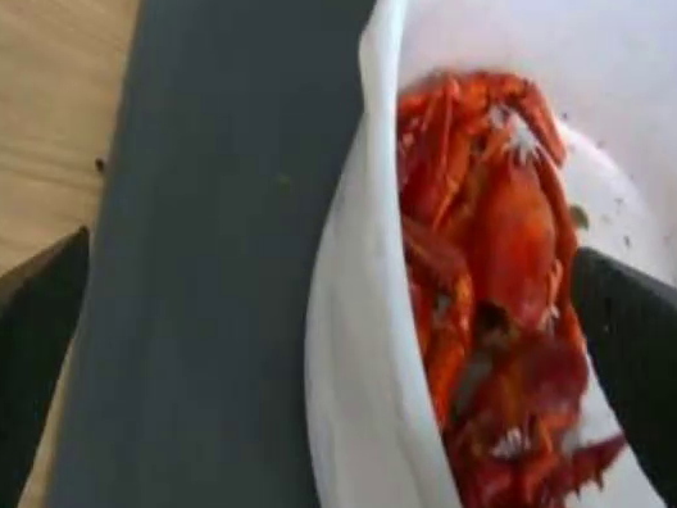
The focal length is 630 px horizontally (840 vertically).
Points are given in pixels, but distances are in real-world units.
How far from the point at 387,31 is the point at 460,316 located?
83 mm

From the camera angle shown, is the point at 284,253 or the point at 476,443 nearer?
the point at 476,443

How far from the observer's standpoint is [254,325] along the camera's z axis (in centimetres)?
20.0

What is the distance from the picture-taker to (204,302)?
19.5 cm

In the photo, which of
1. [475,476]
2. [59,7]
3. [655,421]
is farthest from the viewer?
[59,7]

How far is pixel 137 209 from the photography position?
195mm

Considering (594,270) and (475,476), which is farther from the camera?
(475,476)

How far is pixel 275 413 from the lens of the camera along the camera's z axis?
0.194m

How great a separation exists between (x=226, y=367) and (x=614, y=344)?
11.5cm

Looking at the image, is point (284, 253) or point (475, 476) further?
point (284, 253)

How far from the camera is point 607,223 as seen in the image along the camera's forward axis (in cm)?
25.9

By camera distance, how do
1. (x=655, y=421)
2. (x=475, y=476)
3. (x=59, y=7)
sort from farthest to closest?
(x=59, y=7)
(x=475, y=476)
(x=655, y=421)

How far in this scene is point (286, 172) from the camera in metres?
0.222

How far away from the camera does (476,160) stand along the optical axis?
8.61 inches

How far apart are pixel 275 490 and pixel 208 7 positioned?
134 millimetres

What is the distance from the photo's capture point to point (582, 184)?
10.20 inches

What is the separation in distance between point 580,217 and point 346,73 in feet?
0.333

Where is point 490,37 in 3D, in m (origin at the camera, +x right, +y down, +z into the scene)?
(0.052, -0.056, 0.224)

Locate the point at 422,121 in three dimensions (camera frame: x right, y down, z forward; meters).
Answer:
(0.028, -0.033, 0.214)

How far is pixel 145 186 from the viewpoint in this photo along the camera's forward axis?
0.651ft

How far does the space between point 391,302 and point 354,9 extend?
0.174 meters

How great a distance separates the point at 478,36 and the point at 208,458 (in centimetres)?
14.0

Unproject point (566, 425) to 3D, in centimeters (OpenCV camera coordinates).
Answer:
(6.8, 3.9, 19.4)
